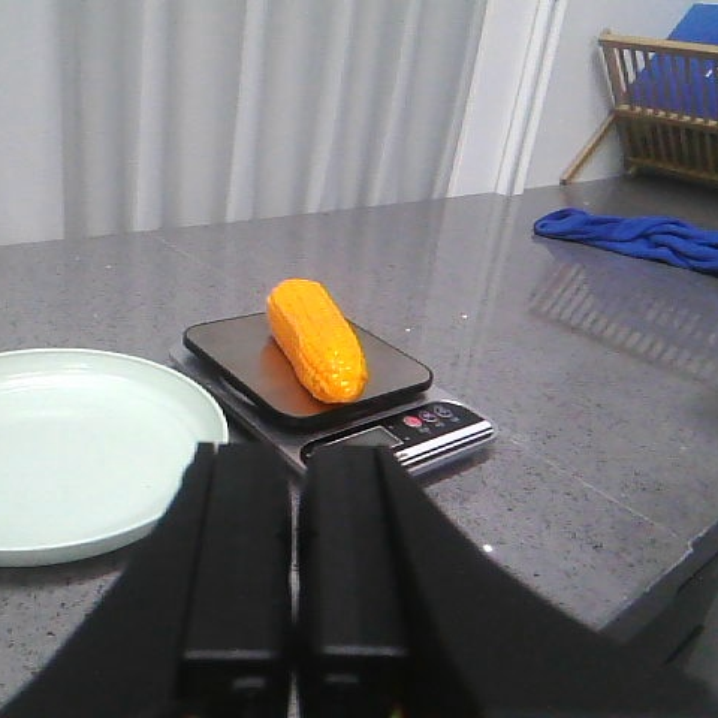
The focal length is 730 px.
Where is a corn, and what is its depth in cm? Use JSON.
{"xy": [314, 335], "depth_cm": 46.2}
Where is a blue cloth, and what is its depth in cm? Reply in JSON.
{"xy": [666, 240], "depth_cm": 94.4}
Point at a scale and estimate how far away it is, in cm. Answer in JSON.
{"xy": [407, 415], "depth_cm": 46.7}
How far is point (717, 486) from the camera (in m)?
0.469
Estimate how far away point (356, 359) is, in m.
0.442
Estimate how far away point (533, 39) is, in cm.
112.8
